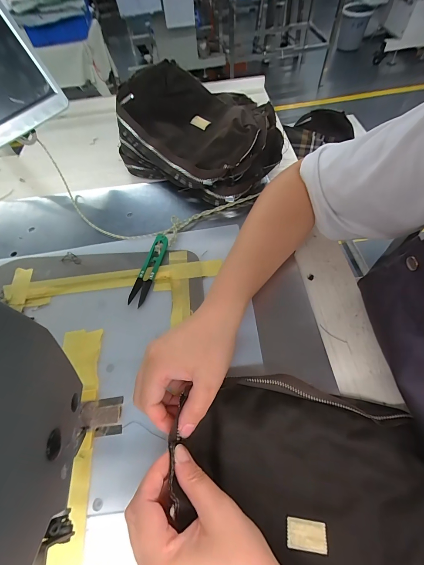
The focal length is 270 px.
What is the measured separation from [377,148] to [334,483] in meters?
0.30

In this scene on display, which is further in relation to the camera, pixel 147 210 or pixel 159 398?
pixel 147 210

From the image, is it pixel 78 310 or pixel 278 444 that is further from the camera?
pixel 78 310

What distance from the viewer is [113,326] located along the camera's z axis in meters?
0.31

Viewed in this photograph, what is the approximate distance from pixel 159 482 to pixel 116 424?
8.8 centimetres

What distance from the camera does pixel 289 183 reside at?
31.1 cm

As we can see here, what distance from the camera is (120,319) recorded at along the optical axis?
31.8 centimetres

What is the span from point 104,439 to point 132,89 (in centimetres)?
52.8

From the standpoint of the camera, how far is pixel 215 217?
1.332ft

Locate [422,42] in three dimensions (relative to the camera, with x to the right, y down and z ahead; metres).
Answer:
(1.442, -1.651, 1.820)

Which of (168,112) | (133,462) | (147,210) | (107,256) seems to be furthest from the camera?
(168,112)

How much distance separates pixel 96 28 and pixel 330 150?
2.35m

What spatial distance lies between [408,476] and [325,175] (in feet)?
0.94

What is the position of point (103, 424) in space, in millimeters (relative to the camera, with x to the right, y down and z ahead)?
(-107, 139, 260)

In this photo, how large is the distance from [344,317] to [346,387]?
0.08 metres

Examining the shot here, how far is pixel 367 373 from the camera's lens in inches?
10.98

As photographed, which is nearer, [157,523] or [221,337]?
[157,523]

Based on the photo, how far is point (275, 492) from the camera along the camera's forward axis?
8.52 inches

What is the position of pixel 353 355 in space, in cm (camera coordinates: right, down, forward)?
(15.4, 8.0, 28.9)

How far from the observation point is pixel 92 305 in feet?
1.10

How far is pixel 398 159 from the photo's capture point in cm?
22.4

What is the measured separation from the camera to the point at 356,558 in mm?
198

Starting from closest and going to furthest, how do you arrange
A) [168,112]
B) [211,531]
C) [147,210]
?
[211,531] → [147,210] → [168,112]
